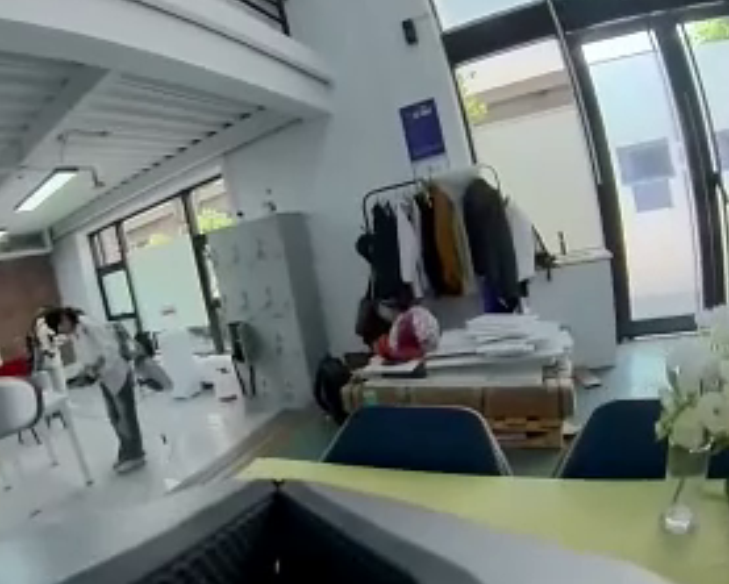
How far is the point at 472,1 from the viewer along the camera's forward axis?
2.959 meters

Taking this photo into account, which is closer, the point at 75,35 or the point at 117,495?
the point at 75,35

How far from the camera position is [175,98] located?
2774 mm

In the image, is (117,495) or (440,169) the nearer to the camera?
(117,495)

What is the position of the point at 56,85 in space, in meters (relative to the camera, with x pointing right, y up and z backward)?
(-1.920, 1.360, -1.883)

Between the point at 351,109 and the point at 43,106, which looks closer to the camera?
the point at 43,106

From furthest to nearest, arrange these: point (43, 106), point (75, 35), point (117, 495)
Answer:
point (117, 495), point (43, 106), point (75, 35)

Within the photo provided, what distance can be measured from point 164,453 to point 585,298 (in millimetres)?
3525

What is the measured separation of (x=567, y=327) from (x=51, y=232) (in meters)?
6.250

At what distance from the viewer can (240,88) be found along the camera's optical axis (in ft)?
7.886

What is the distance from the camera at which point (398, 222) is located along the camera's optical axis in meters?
2.844

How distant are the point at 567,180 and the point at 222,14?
277.4cm

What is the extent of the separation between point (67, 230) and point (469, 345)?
5286mm

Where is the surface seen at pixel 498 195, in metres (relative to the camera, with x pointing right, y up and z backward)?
(0.937, 0.655, -2.708)

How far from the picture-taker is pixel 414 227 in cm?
283.2

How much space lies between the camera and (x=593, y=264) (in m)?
2.646

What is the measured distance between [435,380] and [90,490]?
2.698 m

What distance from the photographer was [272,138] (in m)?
3.619

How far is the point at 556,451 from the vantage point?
1.919 metres

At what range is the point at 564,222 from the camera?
309.8cm

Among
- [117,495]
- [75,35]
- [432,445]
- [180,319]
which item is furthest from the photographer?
[180,319]

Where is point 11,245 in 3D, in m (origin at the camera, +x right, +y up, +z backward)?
(-4.770, 0.643, -4.082)

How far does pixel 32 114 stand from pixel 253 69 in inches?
65.02
